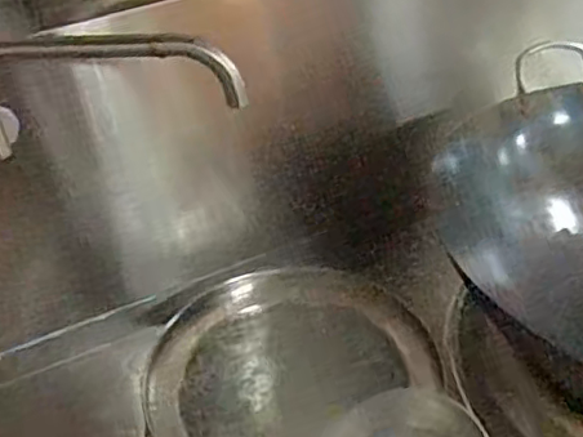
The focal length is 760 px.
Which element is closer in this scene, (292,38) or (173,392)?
(173,392)

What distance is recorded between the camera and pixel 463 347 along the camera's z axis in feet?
2.687

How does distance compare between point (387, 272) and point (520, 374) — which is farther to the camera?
point (387, 272)

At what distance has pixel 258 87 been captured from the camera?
6.818 ft

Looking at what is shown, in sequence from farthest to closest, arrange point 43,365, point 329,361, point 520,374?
point 43,365 > point 329,361 > point 520,374

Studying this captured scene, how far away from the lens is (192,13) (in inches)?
76.15

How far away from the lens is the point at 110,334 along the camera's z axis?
1.016m

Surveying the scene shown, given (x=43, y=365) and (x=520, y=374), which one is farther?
(x=43, y=365)

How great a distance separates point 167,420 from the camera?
0.750 m

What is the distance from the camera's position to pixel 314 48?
6.739ft

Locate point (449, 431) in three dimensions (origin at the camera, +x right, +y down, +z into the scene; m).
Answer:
(0.111, 0.149, 0.536)

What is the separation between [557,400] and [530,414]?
0.122 ft

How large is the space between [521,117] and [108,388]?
0.627 meters

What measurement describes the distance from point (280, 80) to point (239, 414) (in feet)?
4.694

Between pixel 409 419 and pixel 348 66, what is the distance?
5.343 ft

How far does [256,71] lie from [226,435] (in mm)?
1461

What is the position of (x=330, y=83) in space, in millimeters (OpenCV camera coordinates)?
(109, -376, 2106)

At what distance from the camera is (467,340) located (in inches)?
31.85

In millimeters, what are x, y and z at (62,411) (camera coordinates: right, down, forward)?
(-303, 256, 1001)

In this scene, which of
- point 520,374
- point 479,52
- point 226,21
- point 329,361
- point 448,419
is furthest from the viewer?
point 479,52

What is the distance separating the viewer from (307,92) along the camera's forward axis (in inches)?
82.82

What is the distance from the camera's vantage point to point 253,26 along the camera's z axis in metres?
2.017

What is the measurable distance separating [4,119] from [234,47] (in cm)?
141.7
